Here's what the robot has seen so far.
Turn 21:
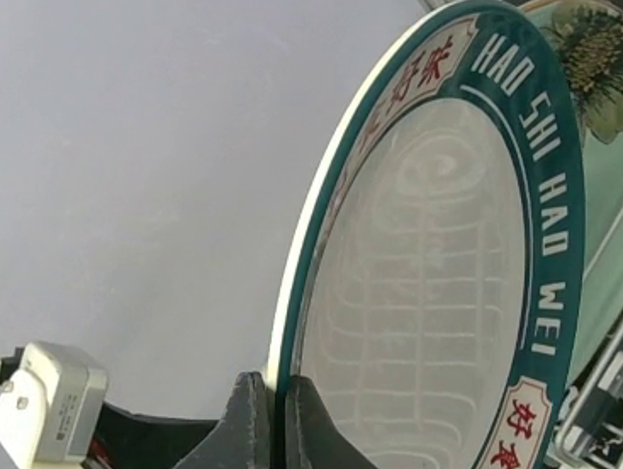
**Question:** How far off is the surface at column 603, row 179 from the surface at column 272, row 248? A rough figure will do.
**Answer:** 20 inches.

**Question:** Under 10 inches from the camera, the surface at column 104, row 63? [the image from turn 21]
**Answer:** No.

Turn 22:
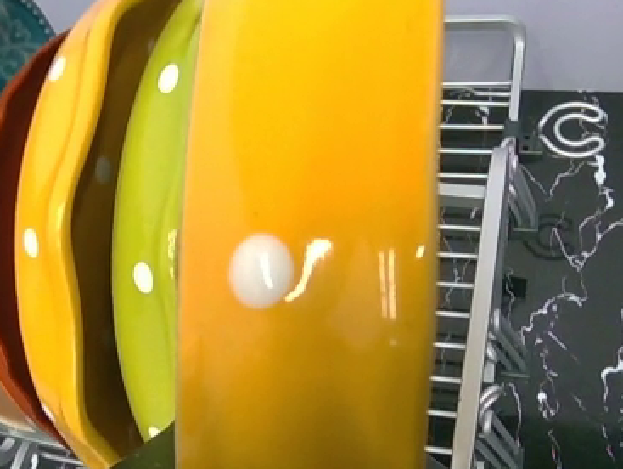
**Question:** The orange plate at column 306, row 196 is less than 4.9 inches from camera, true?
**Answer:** Yes.

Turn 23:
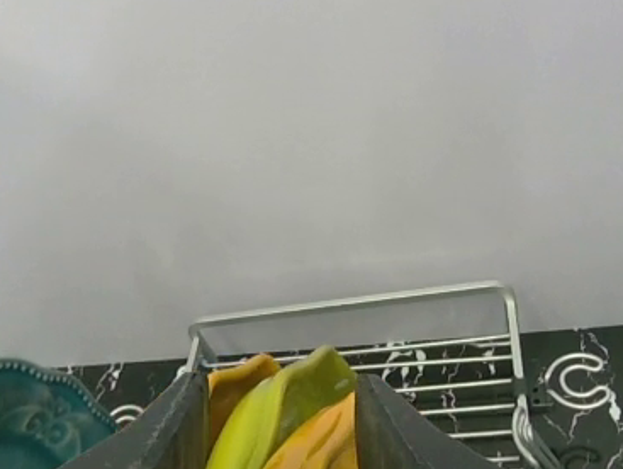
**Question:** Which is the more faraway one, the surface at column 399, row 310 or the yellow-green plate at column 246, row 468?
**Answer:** The surface at column 399, row 310.

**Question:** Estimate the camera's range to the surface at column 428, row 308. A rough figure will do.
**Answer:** 23 inches.

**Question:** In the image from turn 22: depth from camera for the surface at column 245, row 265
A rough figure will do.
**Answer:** 3 inches.

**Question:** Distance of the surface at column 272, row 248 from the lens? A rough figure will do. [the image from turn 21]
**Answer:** 31 inches.

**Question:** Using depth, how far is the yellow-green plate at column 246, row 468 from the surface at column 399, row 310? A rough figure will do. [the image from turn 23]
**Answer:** 17 inches.

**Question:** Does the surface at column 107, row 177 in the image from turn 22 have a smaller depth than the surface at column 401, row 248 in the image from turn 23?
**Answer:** Yes.

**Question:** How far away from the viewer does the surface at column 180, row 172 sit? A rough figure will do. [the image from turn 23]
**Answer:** 21 inches.

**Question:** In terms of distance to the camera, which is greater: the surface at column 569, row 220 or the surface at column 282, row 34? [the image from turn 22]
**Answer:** The surface at column 569, row 220.

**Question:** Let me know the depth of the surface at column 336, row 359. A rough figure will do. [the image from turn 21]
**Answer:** 7 inches.

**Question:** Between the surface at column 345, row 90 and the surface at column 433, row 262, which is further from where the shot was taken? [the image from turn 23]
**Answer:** The surface at column 433, row 262.

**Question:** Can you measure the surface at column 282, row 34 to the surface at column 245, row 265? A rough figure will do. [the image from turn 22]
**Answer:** 1 inch.

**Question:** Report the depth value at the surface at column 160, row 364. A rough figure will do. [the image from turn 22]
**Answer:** 6 inches.

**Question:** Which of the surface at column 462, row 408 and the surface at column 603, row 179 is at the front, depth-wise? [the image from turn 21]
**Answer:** The surface at column 462, row 408.

